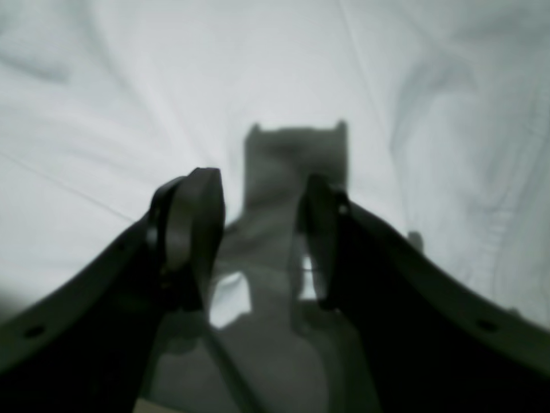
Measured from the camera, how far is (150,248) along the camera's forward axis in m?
0.078

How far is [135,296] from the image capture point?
0.247ft

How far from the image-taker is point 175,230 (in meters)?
0.079

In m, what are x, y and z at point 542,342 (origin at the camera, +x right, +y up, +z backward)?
(0.042, -0.021, -0.052)

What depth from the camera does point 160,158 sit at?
139 millimetres

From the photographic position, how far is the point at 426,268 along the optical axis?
0.237ft

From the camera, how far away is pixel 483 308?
0.061 metres

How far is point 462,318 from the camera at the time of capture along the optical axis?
57 millimetres

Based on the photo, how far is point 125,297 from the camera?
7.1 cm

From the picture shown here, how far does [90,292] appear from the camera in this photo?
6.4cm
